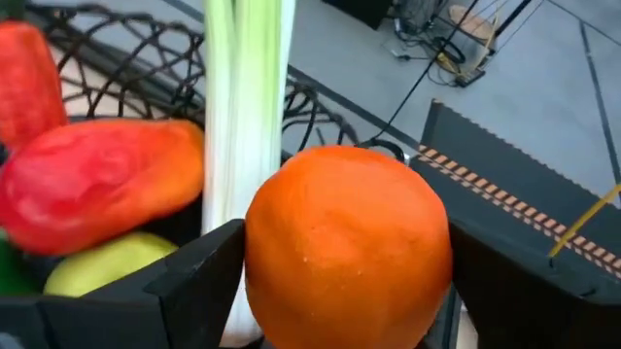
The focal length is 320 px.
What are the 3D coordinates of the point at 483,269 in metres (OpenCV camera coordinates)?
(0.046, 0.025, 0.082)

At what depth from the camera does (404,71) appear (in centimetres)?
204.9

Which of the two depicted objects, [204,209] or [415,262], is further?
[204,209]

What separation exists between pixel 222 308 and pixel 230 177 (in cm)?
8.8

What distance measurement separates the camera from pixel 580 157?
2205 mm

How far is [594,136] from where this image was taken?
243.7 centimetres

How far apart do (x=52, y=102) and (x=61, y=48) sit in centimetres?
16.8

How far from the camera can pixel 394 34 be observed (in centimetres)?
224.6

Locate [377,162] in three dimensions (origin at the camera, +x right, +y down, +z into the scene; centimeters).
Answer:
(2.1, -0.4, 9.8)

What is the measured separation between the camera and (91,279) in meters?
0.14

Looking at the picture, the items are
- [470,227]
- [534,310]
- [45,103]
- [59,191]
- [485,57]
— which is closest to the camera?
[534,310]

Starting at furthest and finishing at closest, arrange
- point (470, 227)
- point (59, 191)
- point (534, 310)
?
point (59, 191) > point (470, 227) > point (534, 310)

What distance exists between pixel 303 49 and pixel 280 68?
5.857 feet

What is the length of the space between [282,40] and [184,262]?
13.8 centimetres

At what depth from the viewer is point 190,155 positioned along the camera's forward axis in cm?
17.5

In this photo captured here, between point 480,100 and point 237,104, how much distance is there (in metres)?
2.40

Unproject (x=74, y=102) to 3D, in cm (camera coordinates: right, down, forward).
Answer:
(-20.0, -6.1, 26.5)

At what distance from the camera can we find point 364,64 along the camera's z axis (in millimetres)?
1946

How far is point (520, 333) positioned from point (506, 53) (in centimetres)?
327.7

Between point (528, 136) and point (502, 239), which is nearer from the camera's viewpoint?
point (502, 239)

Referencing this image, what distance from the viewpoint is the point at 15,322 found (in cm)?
3.5

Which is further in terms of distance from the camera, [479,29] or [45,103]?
[479,29]

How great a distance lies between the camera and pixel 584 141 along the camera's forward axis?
7.702ft
